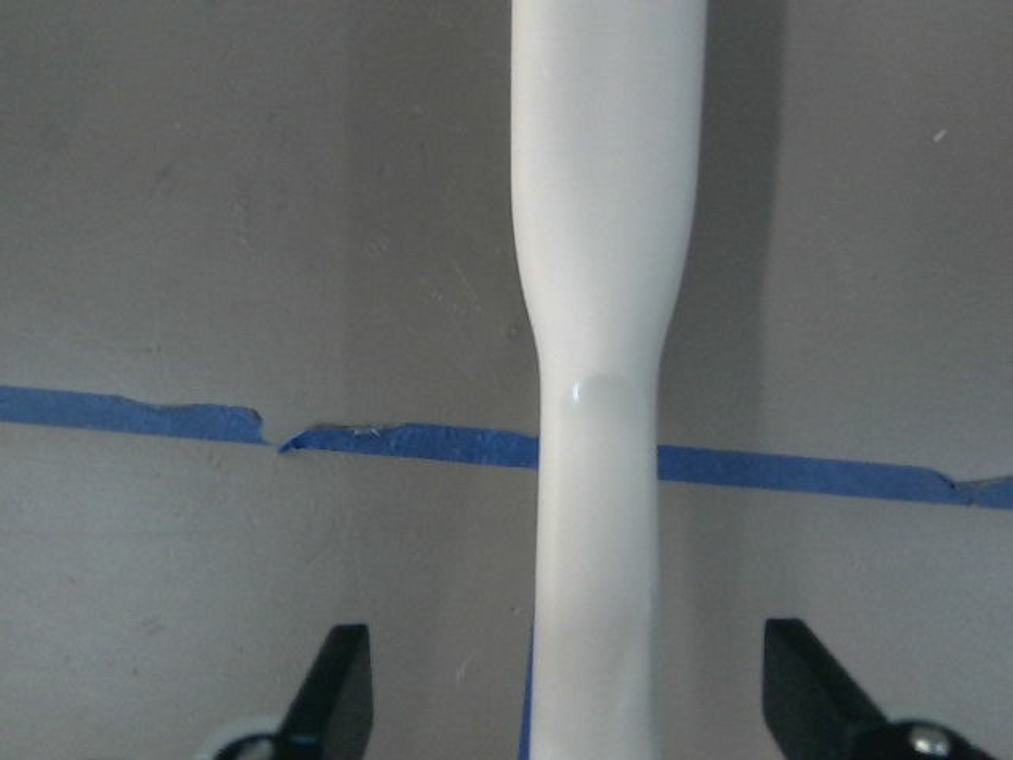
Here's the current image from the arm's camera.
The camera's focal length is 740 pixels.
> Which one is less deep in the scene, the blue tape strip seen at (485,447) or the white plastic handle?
the white plastic handle
